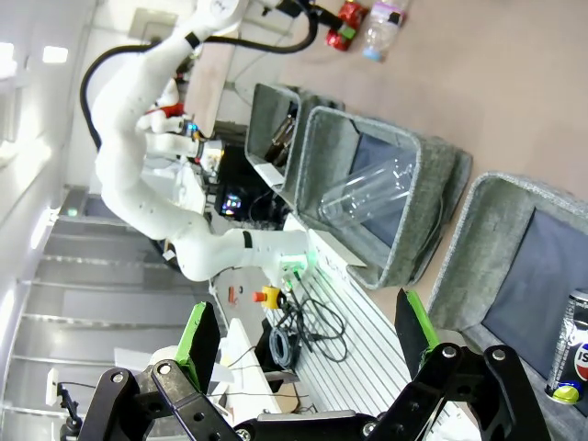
Say whether pixel (x=135, y=383) sits closer to the lens than pixel (x=47, y=333) does.

Yes.

Depth ordering question: pixel (x=191, y=189) in front of pixel (x=376, y=173) relative to the camera?

No.

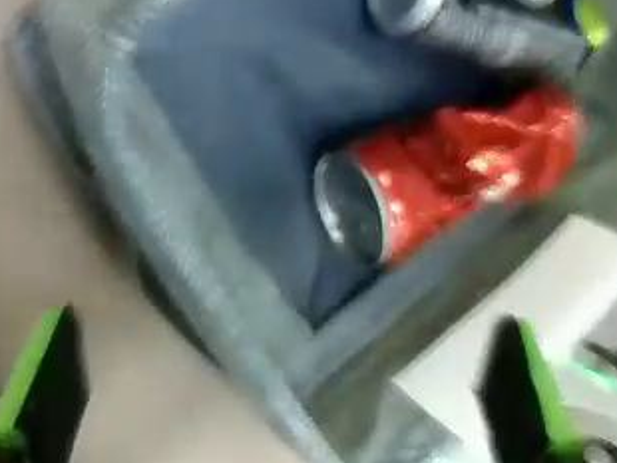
Say whether pixel (x=325, y=368) sits closer to the lens than pixel (x=464, y=0) does.

No.

Depth ordering question: pixel (x=229, y=283) in front of pixel (x=136, y=12) relative to the camera?

No.

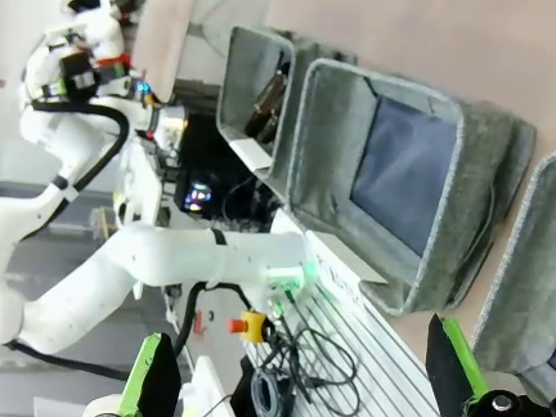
Say whether pixel (x=213, y=165) sits closer to the lens than pixel (x=550, y=393) does.

No.

Depth ordering question: pixel (x=171, y=98) in front of pixel (x=188, y=406) relative to the camera?

No.

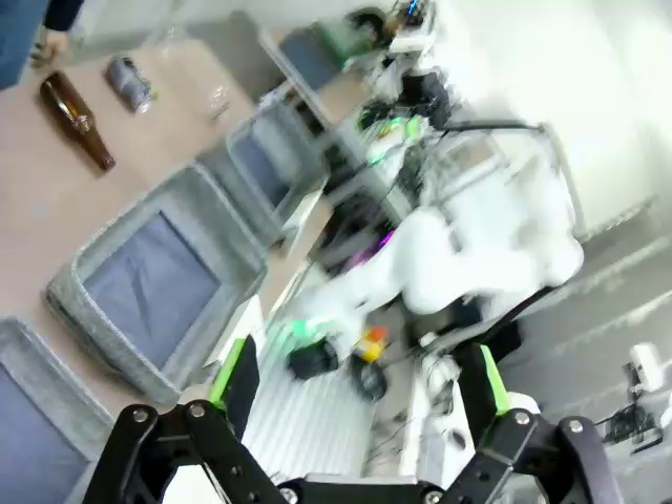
Say whether pixel (x=333, y=243) sits closer to the lens than pixel (x=285, y=44) does.

No.

Depth ordering question: pixel (x=66, y=181) in front of pixel (x=49, y=394) relative to the camera?

No.

